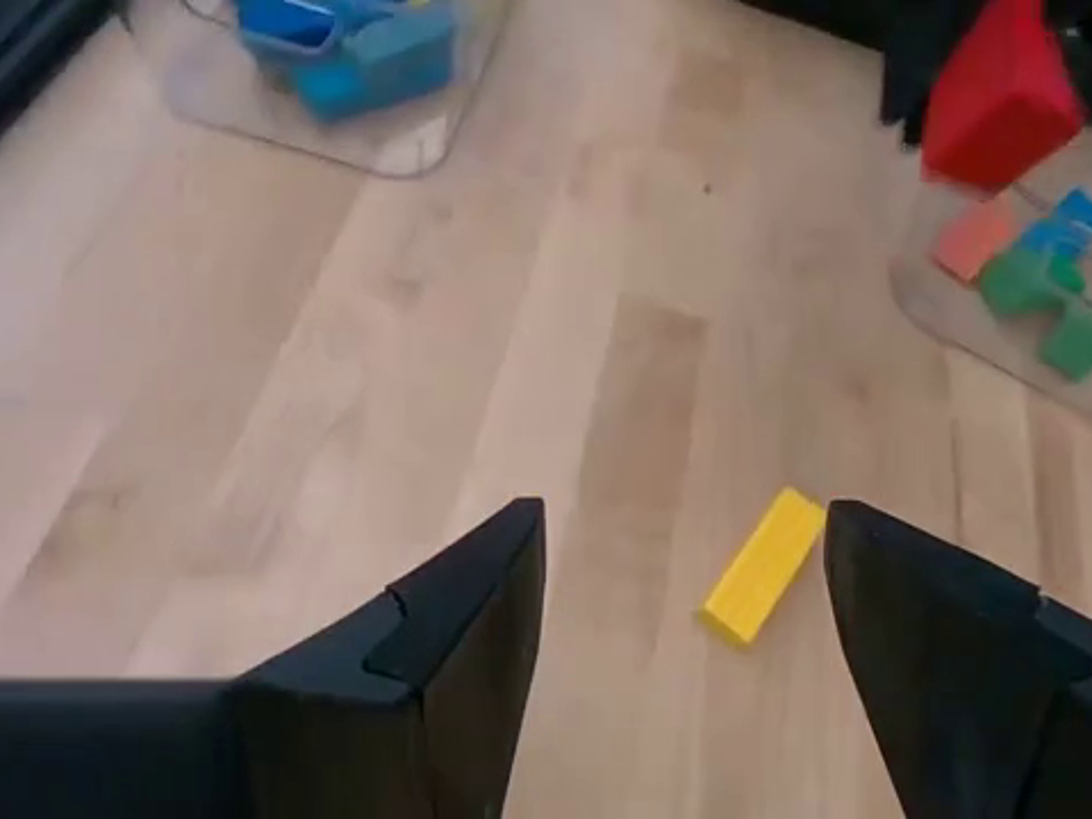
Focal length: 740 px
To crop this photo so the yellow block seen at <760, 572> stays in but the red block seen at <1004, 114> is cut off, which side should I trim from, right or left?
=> right
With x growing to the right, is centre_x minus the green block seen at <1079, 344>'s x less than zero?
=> yes
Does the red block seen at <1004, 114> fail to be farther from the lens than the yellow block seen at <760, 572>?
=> yes
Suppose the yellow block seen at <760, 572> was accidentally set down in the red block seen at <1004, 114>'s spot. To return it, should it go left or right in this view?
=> left
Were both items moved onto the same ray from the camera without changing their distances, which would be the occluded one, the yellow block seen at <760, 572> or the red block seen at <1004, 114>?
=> the yellow block
